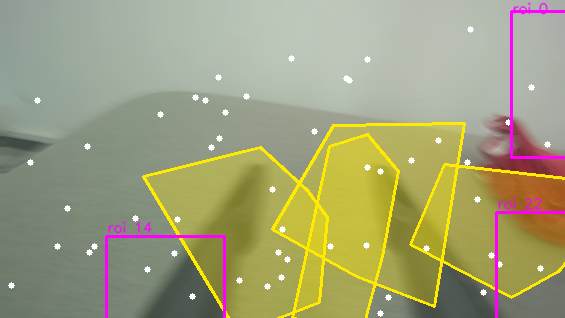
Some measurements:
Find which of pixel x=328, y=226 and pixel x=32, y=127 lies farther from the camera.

Pixel x=32, y=127

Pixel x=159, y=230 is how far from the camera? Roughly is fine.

23 centimetres

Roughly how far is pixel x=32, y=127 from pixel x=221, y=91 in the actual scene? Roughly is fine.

62 centimetres

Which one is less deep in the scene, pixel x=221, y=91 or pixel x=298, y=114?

Pixel x=298, y=114

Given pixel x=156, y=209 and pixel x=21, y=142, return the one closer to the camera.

Pixel x=156, y=209

